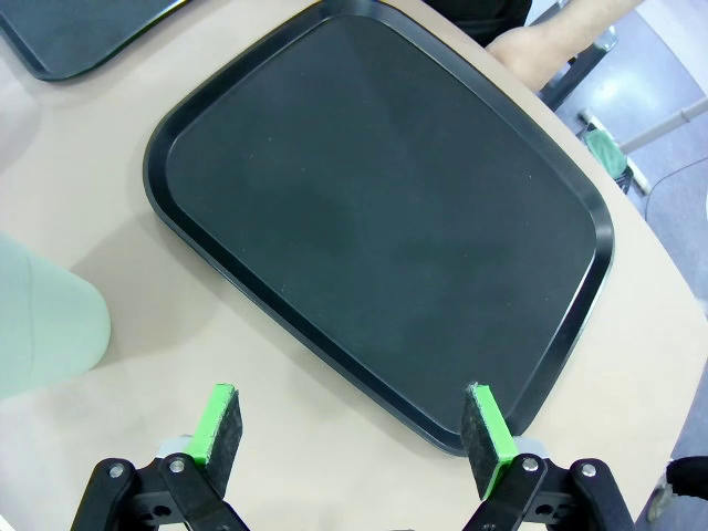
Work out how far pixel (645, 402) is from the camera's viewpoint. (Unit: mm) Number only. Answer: 321
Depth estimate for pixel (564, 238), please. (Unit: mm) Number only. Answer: 316
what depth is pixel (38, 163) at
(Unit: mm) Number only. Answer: 235
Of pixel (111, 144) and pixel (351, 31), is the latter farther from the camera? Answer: Yes.
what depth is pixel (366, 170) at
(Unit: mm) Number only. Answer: 285
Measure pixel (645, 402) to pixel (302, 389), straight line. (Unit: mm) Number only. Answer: 343
